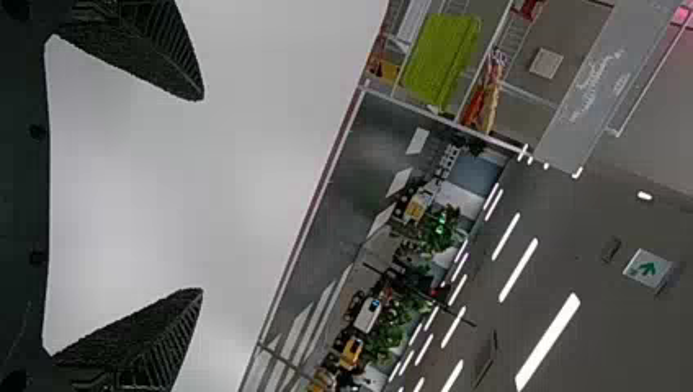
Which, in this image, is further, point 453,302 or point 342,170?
point 453,302

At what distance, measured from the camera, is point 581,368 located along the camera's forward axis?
10.113ft

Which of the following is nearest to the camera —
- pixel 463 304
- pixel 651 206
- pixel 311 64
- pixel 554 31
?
pixel 311 64

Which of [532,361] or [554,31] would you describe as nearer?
[554,31]

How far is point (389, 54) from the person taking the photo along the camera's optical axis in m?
2.05

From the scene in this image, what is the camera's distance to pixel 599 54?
134.7 centimetres

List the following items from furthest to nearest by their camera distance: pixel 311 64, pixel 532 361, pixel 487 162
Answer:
pixel 487 162
pixel 532 361
pixel 311 64

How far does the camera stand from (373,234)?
7026 mm

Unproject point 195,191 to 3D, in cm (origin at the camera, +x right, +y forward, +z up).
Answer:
(-15.1, 35.1, 0.3)

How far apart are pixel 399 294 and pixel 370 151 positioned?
5.27 metres

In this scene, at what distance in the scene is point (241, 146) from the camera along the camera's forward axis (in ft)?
1.27

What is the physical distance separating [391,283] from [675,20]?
751.0 centimetres

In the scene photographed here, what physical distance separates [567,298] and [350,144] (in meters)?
2.97

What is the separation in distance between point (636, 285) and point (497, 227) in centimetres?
586.3

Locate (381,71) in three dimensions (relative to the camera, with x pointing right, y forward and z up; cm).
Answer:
(20.7, 210.3, 73.5)

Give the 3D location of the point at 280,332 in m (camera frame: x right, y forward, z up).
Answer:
(-0.783, 4.157, -1.626)

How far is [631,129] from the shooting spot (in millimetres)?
1721

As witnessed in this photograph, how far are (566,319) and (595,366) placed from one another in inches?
32.48

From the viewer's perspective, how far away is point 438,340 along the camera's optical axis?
802.1 centimetres

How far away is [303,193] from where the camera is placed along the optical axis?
0.61 m

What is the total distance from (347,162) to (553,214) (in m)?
4.03

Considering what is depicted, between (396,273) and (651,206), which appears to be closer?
(651,206)

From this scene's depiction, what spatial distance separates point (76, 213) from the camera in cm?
24.7
